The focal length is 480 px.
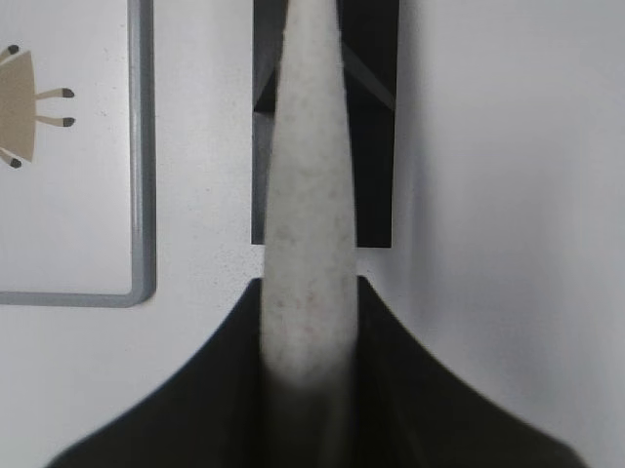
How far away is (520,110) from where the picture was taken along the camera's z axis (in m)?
0.256

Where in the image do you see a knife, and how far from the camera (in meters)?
(307, 194), 0.090 meters

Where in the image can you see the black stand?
(376, 117)

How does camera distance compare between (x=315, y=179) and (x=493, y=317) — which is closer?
(x=315, y=179)

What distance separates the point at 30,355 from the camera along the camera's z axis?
28.3cm

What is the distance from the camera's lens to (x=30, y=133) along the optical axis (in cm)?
26.4

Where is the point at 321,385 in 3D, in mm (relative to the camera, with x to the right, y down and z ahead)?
(1, 31, 88)

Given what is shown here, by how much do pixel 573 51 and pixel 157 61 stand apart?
0.726 feet

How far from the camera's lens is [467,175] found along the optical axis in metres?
0.260

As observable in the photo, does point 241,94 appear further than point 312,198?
Yes

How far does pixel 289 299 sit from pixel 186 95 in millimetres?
205

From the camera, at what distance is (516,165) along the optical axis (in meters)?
0.259

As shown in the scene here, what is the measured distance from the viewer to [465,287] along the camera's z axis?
26.7cm

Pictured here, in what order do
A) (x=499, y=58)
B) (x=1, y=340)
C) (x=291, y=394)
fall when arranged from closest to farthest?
(x=291, y=394), (x=499, y=58), (x=1, y=340)

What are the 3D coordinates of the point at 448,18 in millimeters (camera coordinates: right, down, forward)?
(70, -104, 253)

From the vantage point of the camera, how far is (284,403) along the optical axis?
0.289 ft

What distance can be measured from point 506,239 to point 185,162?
0.598 ft

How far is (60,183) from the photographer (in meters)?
0.266

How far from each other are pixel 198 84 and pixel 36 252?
13.1cm
